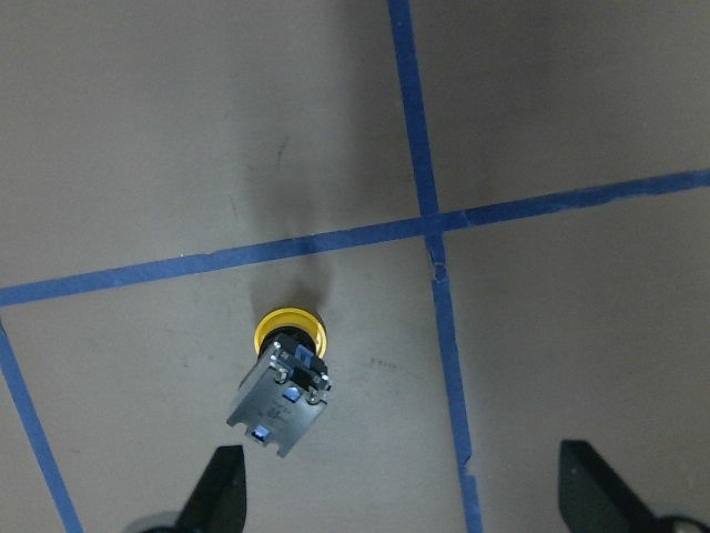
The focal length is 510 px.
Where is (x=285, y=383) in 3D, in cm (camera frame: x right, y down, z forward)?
(-3.0, 4.7, 21.1)

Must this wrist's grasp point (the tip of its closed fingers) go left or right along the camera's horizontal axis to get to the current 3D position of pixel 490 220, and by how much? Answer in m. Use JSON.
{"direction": "right", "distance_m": 0.058}

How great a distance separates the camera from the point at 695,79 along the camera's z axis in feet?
0.85

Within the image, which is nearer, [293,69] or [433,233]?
[293,69]

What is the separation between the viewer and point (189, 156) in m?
0.26

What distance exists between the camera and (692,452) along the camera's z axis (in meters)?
0.32

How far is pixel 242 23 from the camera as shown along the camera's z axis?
243mm

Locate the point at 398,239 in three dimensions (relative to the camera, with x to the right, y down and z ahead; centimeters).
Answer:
(2.2, -1.6, 27.3)

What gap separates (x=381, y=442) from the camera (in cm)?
30.5

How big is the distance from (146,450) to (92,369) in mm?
57

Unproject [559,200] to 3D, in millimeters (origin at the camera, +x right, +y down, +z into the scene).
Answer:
(106, -36, 271)

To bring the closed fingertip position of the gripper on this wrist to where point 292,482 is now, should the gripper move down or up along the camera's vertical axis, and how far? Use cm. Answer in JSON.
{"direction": "down", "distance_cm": 7.1}

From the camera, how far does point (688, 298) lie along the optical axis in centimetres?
29.0

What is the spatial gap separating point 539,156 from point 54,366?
284mm

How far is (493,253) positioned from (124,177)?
195 millimetres

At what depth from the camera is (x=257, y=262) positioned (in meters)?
0.27

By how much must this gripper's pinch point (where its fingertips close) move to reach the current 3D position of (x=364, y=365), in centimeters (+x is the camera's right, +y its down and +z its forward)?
(-0.9, -0.2, 13.1)

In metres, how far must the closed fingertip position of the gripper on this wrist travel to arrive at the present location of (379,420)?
0.14

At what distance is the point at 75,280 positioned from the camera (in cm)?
27.1

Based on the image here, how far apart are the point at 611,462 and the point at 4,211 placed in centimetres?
37.1

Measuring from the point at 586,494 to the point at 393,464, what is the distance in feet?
0.64

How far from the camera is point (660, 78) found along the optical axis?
10.14 inches

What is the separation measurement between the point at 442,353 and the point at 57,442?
0.23 metres

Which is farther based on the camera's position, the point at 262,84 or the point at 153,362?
the point at 153,362

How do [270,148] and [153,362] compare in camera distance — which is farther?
[153,362]
